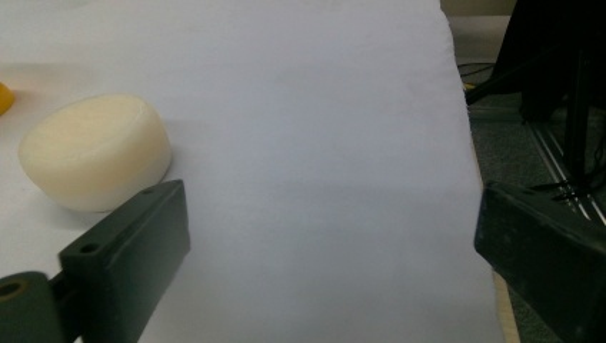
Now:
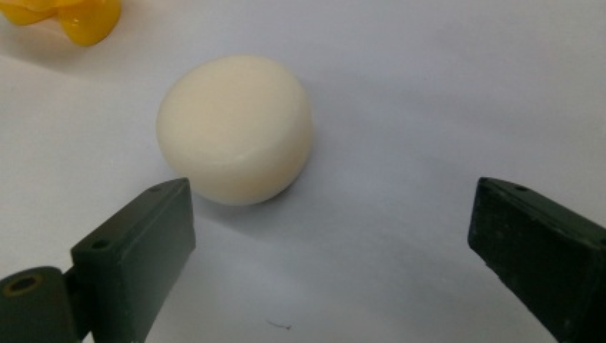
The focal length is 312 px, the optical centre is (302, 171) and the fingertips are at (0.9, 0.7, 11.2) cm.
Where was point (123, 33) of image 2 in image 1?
[13, 115]
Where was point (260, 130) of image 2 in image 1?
[111, 132]
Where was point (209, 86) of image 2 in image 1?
[72, 114]
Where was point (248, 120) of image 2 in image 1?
[102, 128]
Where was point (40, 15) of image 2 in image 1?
out of view
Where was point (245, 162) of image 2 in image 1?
[96, 154]
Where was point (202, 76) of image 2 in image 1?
[67, 110]
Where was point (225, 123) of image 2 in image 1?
[81, 133]
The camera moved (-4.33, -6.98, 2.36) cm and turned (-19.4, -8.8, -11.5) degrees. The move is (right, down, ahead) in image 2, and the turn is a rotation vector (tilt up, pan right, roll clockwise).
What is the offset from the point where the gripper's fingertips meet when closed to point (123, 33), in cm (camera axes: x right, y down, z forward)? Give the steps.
Match in image 1: (13, 115)
Lens distortion: small
Without the rotation = (13, 115) rotated by (19.4, 8.8, 11.5) degrees = (84, -47)
Shift in y = -47 − 33 = -80 px
Pixels from centre = -47 − 171 = -218 px
Depth = (focal length × move down − pixels from centre × move ahead) ÷ shift = (312 × (-6.98) − (-218) × 2.36) ÷ (-80) = (-2177.76 − (-514.48)) ÷ (-80) = -1663.28 ÷ (-80) = 20.8 cm
Right of the camera = (x − centre x) × depth ÷ focal length = (123 − 302) × 20.8 ÷ 312 = -11.9 cm
Down from the camera = (y − centre y) × depth ÷ focal length = (33 − 171) × 20.8 ÷ 312 = -9.2 cm
Offset = (right, down, depth) − fingertips = (-11.9, -9.2, 20.8) − (0.9, 0.7, 11.2) = (-12.8, -9.9, 9.6) cm
Would the fingertips close on that exact spot? no
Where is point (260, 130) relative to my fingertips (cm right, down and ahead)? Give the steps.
Match in image 1: (111, 132)
Lens distortion: small
Without the rotation = (111, 132) rotated by (19.4, 8.8, 11.5) degrees = (175, -12)
Shift in y = -12 − 130 = -142 px
Pixels from centre = -12 − 171 = -183 px
Depth = (focal length × move down − pixels from centre × move ahead) ÷ shift = (312 × (-6.98) − (-183) × 2.36) ÷ (-142) = (-2177.76 − (-431.88)) ÷ (-142) = -1745.88 ÷ (-142) = 12.3 cm
Right of the camera = (x − centre x) × depth ÷ focal length = (260 − 302) × 12.3 ÷ 312 = -1.7 cm
Down from the camera = (y − centre y) × depth ÷ focal length = (130 − 171) × 12.3 ÷ 312 = -1.6 cm
Offset = (right, down, depth) − fingertips = (-1.7, -1.6, 12.3) − (0.9, 0.7, 11.2) = (-2.6, -2.3, 1.1) cm
Would the fingertips close on that exact spot? no
